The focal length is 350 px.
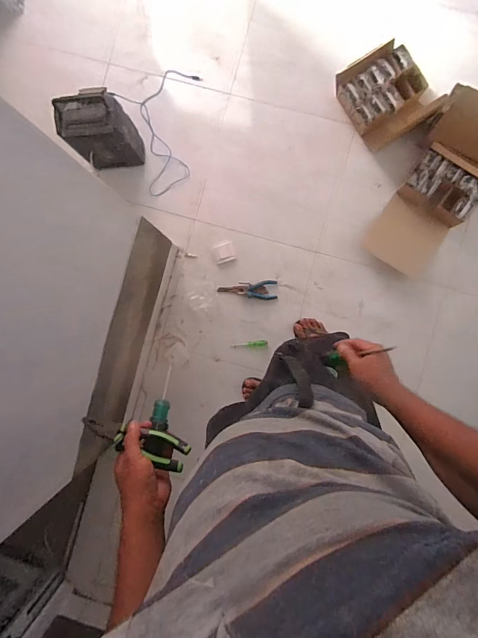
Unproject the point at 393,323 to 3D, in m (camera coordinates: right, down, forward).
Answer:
(0.612, 0.016, 1.389)

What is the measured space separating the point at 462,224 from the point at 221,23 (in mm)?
1199

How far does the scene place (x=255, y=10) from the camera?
1.376 m

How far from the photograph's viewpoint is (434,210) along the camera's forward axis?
4.198 ft

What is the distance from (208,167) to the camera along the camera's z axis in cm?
137.4

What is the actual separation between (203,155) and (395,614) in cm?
144.9

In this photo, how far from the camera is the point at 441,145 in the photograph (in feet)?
4.018

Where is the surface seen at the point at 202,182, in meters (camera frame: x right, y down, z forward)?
(-0.143, -0.535, 1.375)

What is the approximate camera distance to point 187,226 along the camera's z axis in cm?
136.7

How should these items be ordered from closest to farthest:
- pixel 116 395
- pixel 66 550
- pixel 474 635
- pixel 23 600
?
pixel 474 635
pixel 116 395
pixel 23 600
pixel 66 550

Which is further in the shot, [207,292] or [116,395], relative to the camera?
[207,292]

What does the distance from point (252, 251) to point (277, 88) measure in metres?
0.631

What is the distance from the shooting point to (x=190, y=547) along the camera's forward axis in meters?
0.323

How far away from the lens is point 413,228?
4.329 feet

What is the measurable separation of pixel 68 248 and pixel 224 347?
0.750 m

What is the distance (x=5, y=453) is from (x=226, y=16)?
65.08 inches

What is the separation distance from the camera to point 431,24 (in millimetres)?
1378

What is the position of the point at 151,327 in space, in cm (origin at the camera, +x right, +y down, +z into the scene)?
(-34.4, 3.2, 137.5)

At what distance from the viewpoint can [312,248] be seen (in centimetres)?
137.9

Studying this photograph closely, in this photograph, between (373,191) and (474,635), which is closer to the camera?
(474,635)

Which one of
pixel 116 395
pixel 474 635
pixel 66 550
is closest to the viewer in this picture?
pixel 474 635

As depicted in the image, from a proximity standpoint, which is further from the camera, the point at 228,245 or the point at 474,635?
the point at 228,245

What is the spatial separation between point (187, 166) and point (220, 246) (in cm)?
34.0
